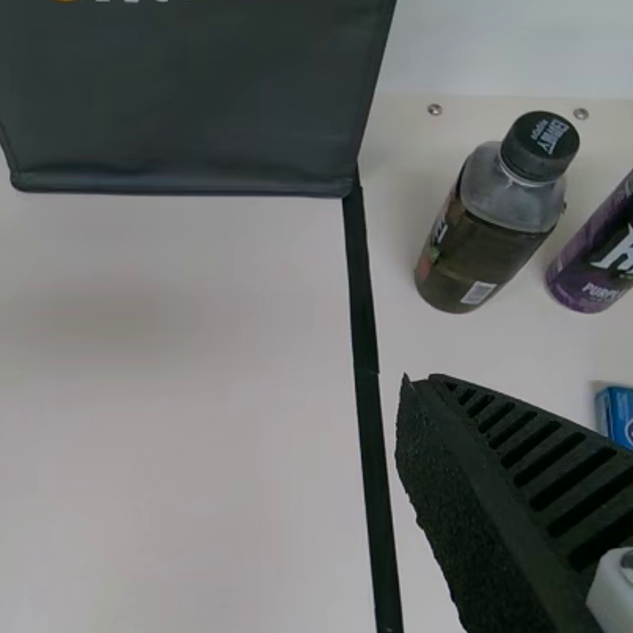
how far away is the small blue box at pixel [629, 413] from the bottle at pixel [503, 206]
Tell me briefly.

The bottle at pixel [503, 206] and the small blue box at pixel [629, 413] are 18.7 centimeters apart.

